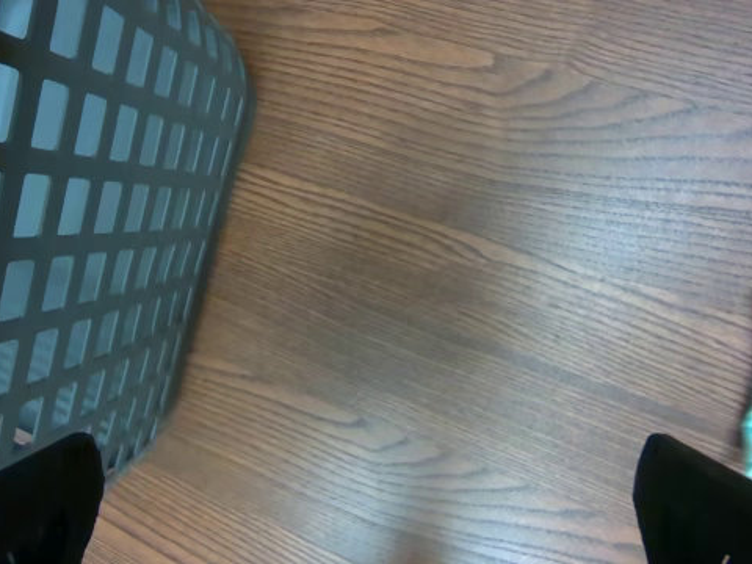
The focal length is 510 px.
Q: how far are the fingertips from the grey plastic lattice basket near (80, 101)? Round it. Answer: That's about 19 cm.
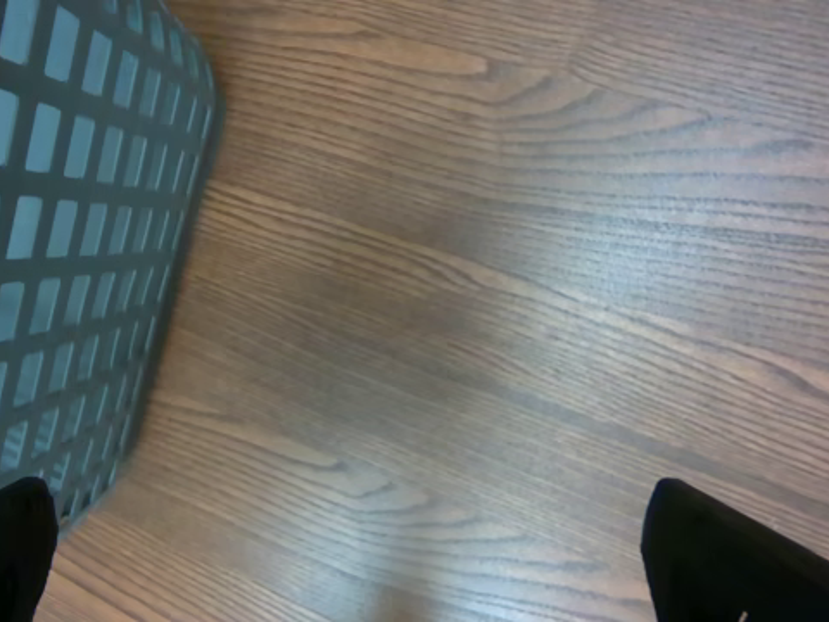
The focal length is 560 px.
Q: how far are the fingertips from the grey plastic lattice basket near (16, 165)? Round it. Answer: That's about 19 cm.
